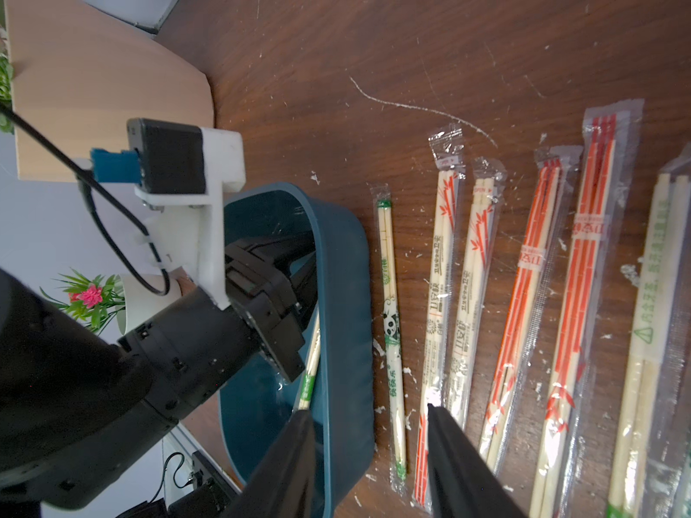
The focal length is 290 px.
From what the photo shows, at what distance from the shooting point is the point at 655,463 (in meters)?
0.126

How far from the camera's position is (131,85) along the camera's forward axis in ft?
1.106

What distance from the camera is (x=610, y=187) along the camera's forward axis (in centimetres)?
13.7

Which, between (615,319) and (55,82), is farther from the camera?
(55,82)

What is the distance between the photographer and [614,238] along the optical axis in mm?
137

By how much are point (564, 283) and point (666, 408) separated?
63mm

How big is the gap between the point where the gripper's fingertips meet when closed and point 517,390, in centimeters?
11.8

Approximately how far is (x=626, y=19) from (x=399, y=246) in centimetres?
16.1

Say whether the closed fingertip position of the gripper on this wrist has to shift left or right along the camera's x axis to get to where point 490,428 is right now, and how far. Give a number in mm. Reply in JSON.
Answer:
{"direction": "right", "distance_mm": 81}

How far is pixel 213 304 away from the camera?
177 millimetres

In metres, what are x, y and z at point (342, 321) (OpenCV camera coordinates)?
(-0.001, 0.040, 0.200)

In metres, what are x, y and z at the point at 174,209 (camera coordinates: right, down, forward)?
(-0.096, -0.026, 0.167)

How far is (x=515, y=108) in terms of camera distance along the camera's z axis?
169 millimetres

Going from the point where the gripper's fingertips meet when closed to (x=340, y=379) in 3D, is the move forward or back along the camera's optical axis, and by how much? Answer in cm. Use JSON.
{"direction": "forward", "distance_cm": 10.3}

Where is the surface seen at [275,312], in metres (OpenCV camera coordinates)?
(-0.040, 0.030, 0.171)

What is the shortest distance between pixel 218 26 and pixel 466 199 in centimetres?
45.6

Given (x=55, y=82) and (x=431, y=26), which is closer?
(x=431, y=26)

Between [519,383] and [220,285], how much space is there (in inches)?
7.11

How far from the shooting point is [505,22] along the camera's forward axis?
173 millimetres

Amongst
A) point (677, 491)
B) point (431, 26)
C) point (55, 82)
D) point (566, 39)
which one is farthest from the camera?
point (55, 82)

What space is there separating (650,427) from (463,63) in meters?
0.211

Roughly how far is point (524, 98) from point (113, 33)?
414 millimetres

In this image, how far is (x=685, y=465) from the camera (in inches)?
4.74

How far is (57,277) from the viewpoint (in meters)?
0.574

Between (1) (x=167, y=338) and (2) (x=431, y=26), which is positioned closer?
(1) (x=167, y=338)

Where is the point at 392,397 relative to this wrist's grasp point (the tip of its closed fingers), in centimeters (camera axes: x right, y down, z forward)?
(2.9, 4.8, 12.9)

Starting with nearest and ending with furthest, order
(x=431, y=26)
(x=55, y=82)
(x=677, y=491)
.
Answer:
(x=677, y=491), (x=431, y=26), (x=55, y=82)
